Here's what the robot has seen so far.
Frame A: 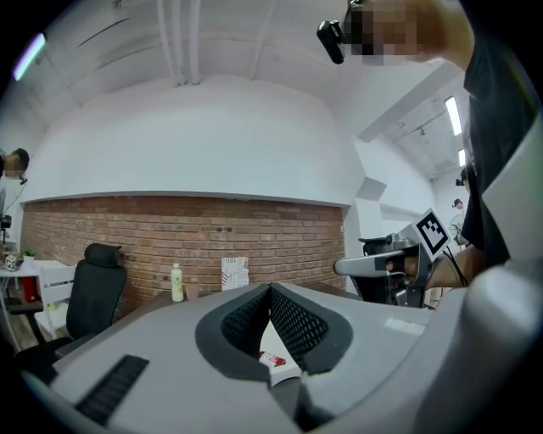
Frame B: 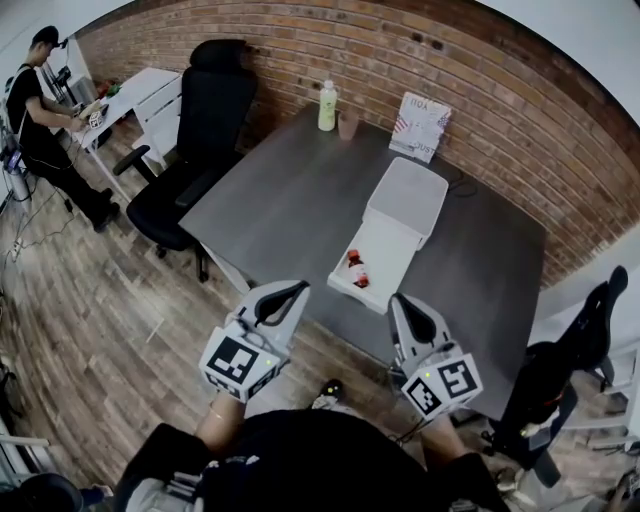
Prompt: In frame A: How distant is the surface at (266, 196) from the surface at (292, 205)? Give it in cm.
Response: about 28.9 centimeters

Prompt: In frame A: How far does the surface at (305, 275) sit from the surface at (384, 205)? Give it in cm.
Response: about 136.1 centimeters

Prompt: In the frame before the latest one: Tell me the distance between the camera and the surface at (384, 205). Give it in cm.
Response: about 132.3 centimeters

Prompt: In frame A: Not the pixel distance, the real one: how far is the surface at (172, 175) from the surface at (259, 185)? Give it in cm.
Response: about 62.3 centimeters

